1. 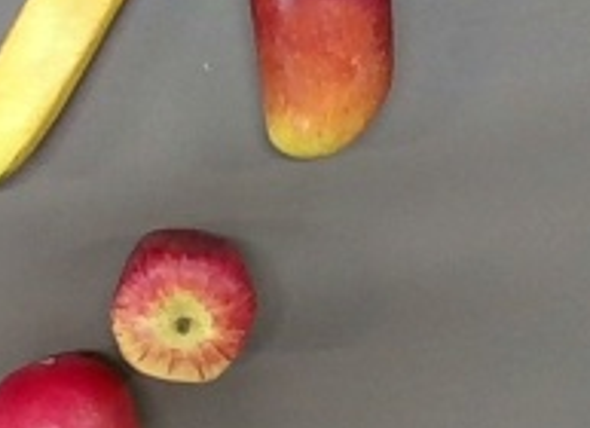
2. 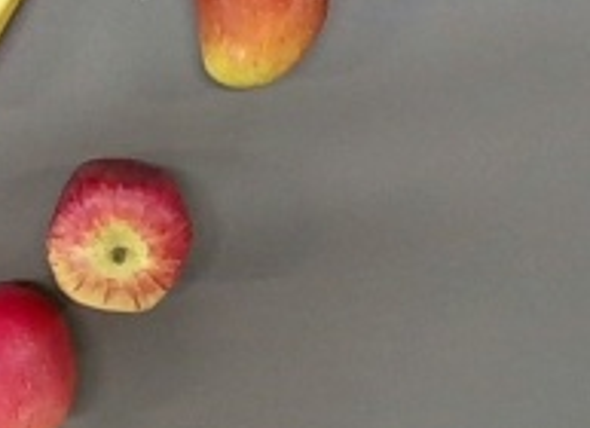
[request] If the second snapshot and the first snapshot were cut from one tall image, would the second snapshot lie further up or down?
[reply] down
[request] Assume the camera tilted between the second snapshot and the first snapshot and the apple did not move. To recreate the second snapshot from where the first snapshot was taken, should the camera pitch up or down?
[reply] down
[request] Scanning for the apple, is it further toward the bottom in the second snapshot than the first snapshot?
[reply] no
